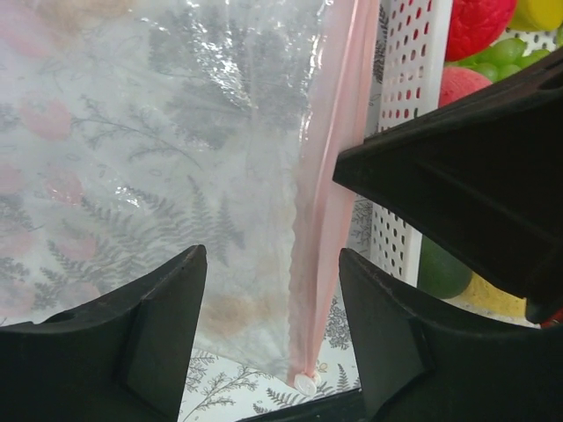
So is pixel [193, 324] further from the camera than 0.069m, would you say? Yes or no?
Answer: yes
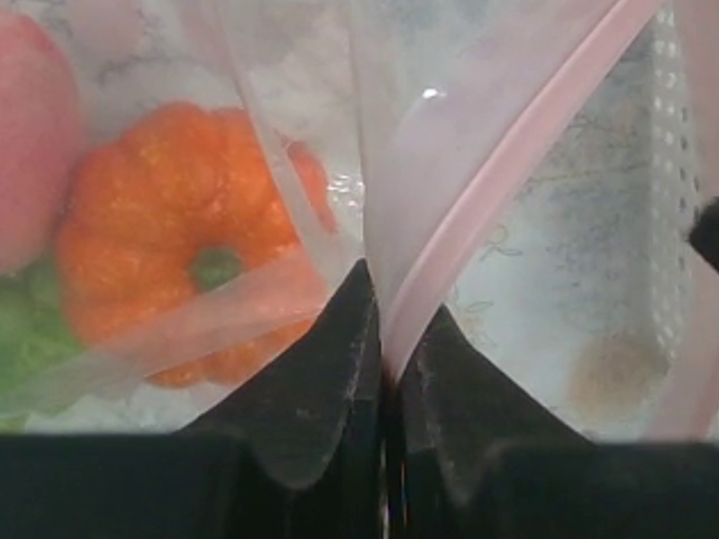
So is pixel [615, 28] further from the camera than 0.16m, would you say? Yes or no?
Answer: no
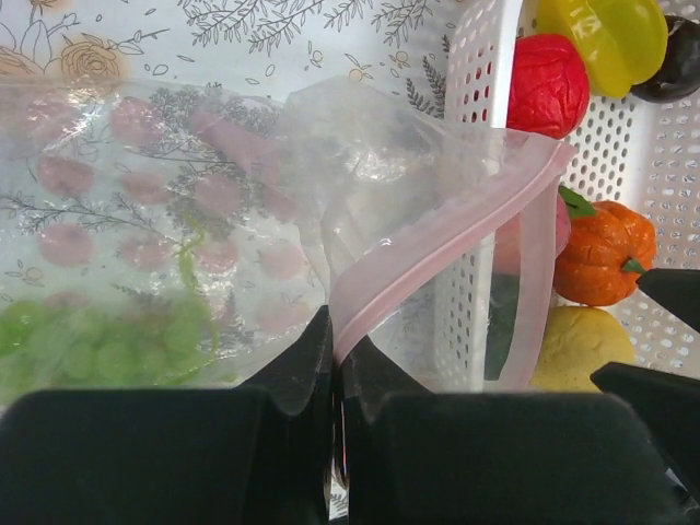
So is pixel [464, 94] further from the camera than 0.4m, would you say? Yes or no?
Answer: no
